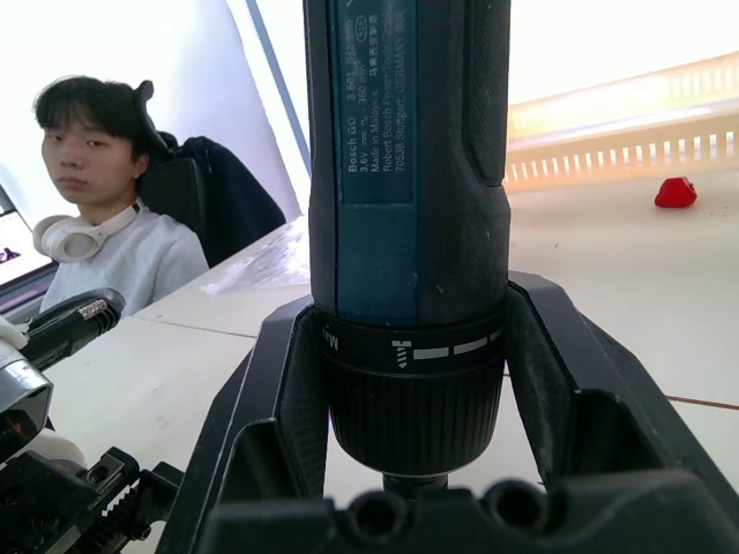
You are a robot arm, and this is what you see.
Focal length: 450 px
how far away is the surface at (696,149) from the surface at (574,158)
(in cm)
9.8 centimetres.

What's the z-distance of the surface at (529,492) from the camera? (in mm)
51 millimetres.

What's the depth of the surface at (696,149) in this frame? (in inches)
14.6 inches.

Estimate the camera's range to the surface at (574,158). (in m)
0.435 metres.

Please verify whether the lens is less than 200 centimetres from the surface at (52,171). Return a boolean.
True

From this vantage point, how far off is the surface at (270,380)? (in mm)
67 millimetres.

